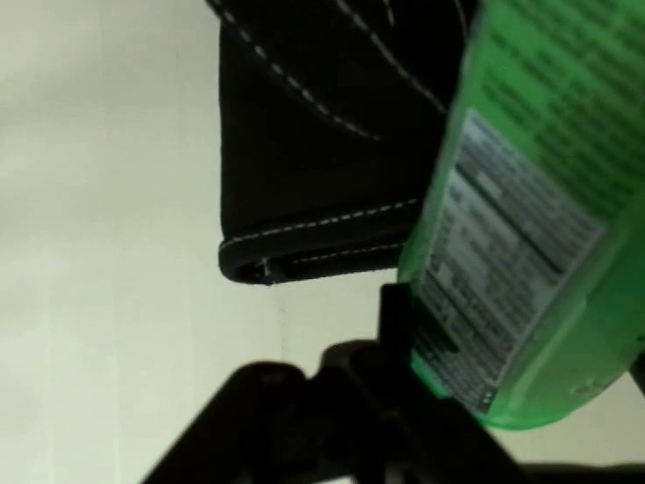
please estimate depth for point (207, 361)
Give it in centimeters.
46.5 centimeters
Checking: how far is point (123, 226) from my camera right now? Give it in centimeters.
53.2 centimeters
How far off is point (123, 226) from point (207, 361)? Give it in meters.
0.139 meters
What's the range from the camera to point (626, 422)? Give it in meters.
0.303 meters
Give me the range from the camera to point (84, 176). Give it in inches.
22.3 inches
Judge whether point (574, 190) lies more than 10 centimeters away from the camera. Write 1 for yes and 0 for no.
0
